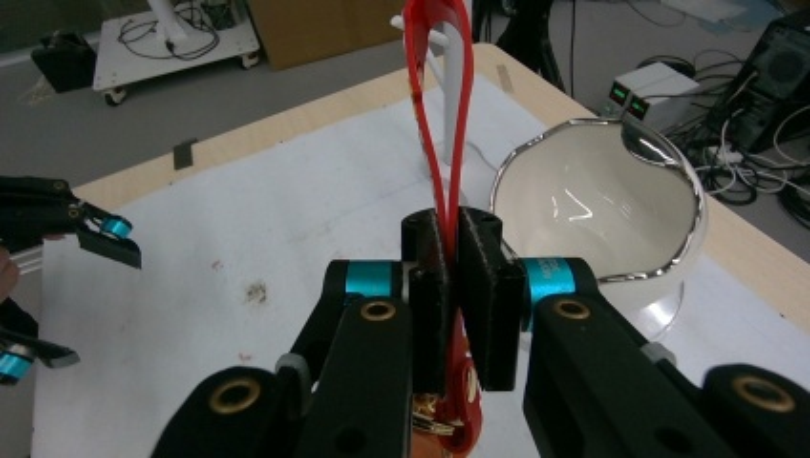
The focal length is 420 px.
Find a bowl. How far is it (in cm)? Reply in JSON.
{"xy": [596, 197], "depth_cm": 31.9}
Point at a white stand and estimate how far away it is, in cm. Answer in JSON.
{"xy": [125, 69], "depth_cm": 170.1}
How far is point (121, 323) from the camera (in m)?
0.334
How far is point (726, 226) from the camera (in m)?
0.373
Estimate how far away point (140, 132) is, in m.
1.567
